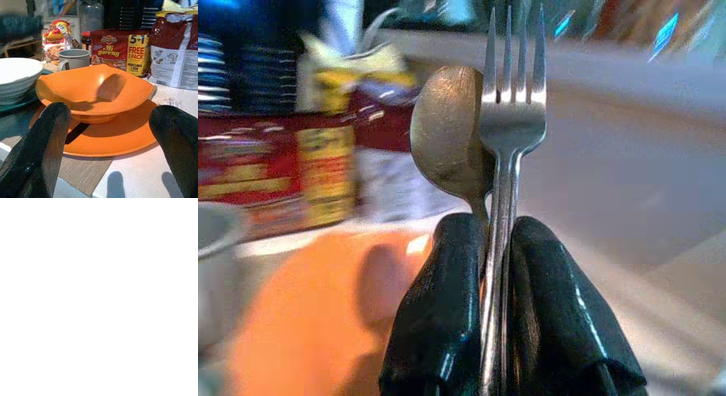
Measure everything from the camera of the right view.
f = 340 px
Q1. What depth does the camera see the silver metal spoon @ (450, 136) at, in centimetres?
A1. 13.5

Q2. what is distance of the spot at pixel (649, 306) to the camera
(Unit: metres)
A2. 0.318

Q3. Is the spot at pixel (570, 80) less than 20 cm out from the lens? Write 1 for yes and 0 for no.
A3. 0

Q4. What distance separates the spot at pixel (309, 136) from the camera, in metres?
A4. 0.355

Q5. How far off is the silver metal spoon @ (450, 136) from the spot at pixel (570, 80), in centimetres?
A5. 23.0

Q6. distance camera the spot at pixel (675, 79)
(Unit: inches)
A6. 10.0

